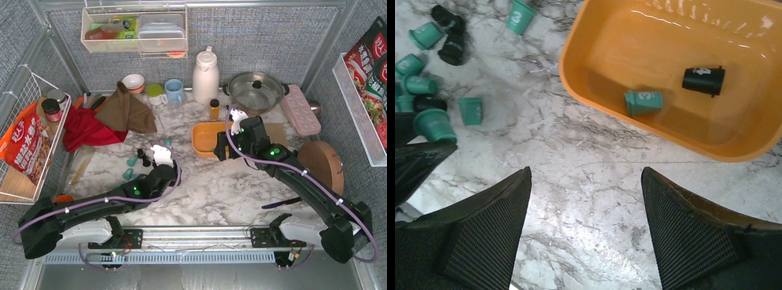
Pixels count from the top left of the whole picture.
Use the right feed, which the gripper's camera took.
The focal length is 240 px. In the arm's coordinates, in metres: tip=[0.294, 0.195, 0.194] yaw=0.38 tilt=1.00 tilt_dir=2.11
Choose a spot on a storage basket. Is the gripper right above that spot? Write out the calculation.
Storage basket: pixel (570, 72)
Where the gripper would land: (617, 172)
Gap right in the picture: about -0.049 m
Gap up in the picture: about 0.123 m
Picture right, in the arm's axes = (cos(yaw), sin(yaw)) = (cos(0.38), sin(0.38)) = (0.929, 0.371)
Picture up, in the arm's axes = (-sin(yaw), cos(yaw)) = (-0.371, 0.929)
Move = gap right * picture right + gap up * picture up = -0.049 * (0.929, 0.371) + 0.123 * (-0.371, 0.929) = (-0.091, 0.096) m
Goal = tip + move = (0.294, 0.195) + (-0.091, 0.096) = (0.203, 0.291) m
Distance to move = sqrt((-0.091)^2 + 0.096^2) = 0.132 m
Lined up (within 0.02 m)? 0.132 >= 0.02, so no
